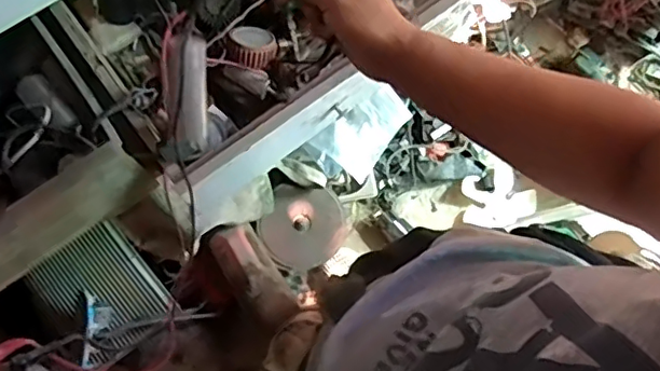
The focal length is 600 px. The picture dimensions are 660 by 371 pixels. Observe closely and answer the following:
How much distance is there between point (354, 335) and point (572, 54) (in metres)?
1.282

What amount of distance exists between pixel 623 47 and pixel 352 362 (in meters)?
1.367

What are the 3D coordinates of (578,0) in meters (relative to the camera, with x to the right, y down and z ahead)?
(0.575, -0.428, 1.394)

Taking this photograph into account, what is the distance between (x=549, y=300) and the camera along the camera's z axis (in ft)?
0.846

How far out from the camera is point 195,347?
114.7cm

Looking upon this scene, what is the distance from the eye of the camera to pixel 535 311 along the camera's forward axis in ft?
0.837

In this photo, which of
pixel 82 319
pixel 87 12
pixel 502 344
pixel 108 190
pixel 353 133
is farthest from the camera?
pixel 353 133

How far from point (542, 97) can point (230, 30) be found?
49.4 centimetres

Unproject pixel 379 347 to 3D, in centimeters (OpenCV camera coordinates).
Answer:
(2.9, 9.6, 35.7)

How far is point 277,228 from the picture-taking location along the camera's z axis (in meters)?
1.262

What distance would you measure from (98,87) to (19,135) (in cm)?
11.0

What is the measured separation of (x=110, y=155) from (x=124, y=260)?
0.513 metres

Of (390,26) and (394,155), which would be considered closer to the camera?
(390,26)

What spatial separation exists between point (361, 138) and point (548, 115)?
2.857ft

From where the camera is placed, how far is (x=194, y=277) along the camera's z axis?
114.6 centimetres

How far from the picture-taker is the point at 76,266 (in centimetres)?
114.0

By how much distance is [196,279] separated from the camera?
3.781 feet

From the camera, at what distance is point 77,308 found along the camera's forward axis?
1.131 m

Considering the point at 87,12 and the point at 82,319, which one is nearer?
the point at 87,12

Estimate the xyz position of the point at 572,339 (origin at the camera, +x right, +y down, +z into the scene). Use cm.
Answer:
(9.1, 5.8, 22.8)

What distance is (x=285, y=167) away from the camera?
1.227 m

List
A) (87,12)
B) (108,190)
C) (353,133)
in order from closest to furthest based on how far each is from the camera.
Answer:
(108,190), (87,12), (353,133)
